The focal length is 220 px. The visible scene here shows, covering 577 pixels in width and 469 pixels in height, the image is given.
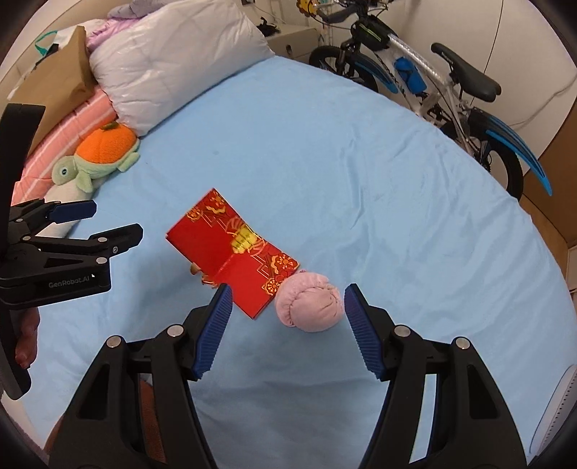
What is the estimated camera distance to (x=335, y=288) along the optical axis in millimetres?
230

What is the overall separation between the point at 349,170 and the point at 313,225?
11.1 cm

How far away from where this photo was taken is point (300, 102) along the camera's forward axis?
1.367ft

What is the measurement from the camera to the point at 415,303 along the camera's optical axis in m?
0.231

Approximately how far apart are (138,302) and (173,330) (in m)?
0.267

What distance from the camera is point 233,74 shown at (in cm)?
51.8

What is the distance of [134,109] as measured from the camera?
1.227 feet

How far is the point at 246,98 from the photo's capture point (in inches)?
17.53

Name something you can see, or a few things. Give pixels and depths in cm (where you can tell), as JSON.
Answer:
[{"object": "orange shell", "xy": [105, 152], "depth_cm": 34.3}, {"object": "brown paper bag", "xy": [61, 83]}, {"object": "bicycle", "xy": [432, 72], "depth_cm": 46.3}, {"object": "pink rolled-up cloth ball", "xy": [308, 307], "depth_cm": 20.6}]

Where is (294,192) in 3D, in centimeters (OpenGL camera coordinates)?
(0.9, 5.7, -31.8)

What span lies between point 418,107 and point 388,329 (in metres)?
0.912

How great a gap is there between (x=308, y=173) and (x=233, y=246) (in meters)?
0.156

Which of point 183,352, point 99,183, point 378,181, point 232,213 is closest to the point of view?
point 183,352

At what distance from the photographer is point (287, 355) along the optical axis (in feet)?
0.738

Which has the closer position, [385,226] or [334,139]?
[385,226]

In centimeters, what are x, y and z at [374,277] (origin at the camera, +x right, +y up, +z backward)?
(10.5, -5.5, -25.4)

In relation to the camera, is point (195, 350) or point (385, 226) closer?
point (195, 350)

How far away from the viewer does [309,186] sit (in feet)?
1.051
